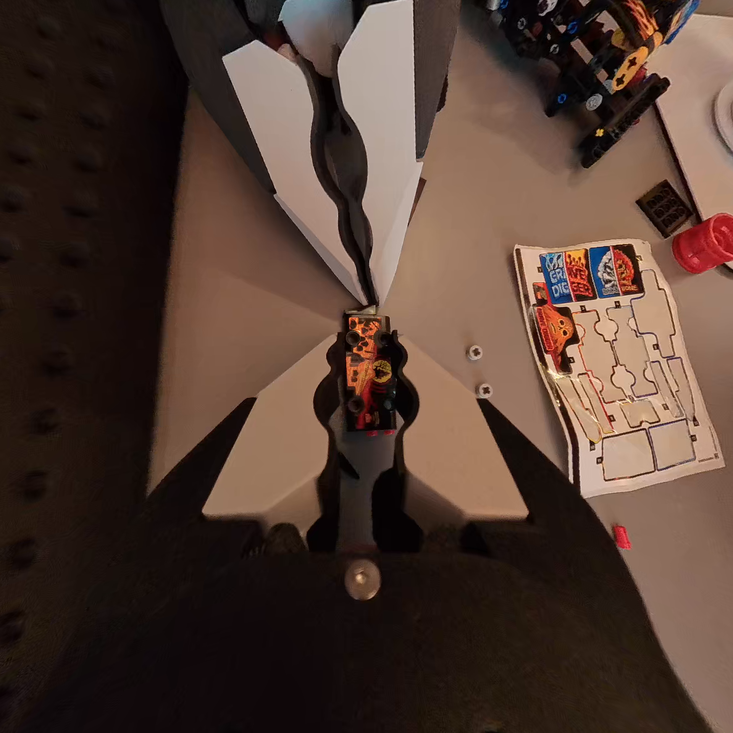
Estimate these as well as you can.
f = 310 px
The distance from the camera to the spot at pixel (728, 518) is 6.9 inches.
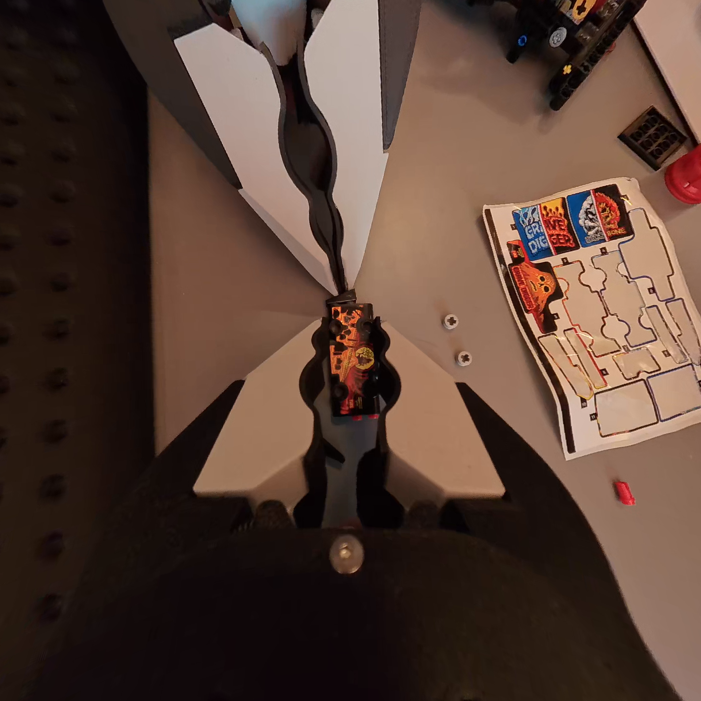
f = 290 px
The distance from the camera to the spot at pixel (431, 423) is 3.1 inches.
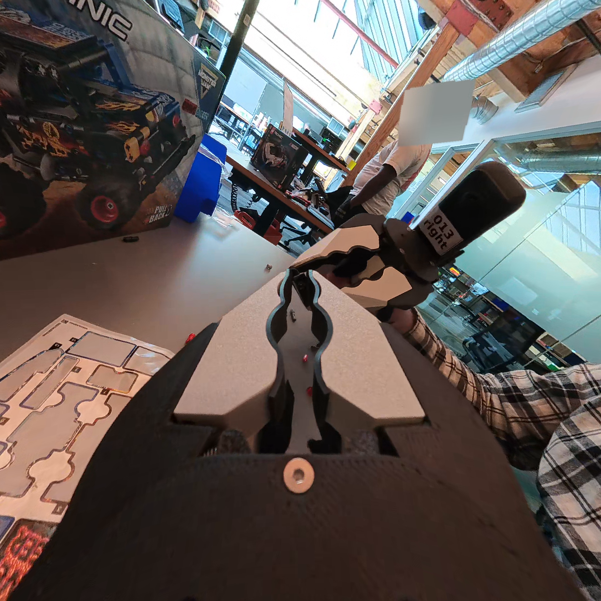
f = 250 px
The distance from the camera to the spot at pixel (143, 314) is 8.6 inches.
